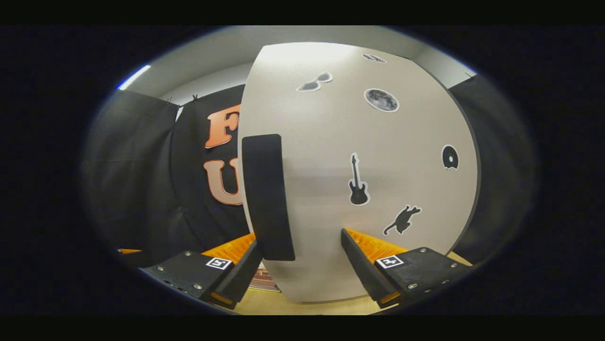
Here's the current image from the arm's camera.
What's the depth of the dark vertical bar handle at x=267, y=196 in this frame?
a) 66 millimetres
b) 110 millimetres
b)
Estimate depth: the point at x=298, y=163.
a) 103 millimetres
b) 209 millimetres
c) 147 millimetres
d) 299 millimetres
c)
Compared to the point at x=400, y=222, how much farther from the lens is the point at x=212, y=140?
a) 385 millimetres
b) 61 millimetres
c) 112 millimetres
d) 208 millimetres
a)
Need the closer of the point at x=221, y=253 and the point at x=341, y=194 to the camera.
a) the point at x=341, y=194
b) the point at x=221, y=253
b)
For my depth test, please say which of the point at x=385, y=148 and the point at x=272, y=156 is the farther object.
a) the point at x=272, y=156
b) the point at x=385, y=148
b)
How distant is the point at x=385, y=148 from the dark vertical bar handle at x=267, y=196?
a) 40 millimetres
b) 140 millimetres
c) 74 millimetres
b)
